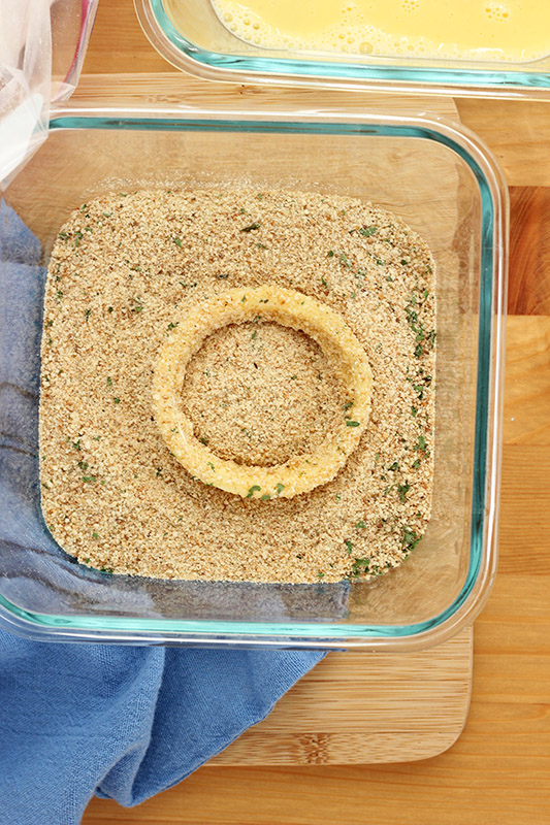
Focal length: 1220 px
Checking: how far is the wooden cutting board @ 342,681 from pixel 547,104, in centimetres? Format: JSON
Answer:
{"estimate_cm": 23.3}
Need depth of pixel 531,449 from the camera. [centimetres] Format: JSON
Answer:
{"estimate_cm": 46.8}
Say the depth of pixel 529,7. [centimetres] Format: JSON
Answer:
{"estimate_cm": 47.5}
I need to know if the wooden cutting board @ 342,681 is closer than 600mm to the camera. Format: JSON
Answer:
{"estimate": true}
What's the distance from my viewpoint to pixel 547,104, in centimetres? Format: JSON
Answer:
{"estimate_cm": 46.6}
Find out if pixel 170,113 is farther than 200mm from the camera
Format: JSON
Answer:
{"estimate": true}
